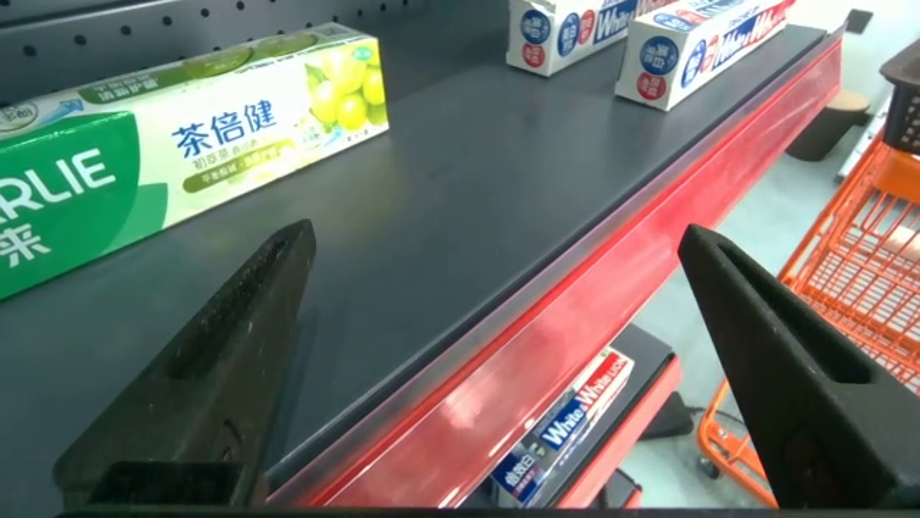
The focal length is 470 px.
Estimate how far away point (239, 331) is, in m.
0.088
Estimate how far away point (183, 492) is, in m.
0.064
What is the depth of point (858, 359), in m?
0.082
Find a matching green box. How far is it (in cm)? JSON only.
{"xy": [187, 130], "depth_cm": 19.3}
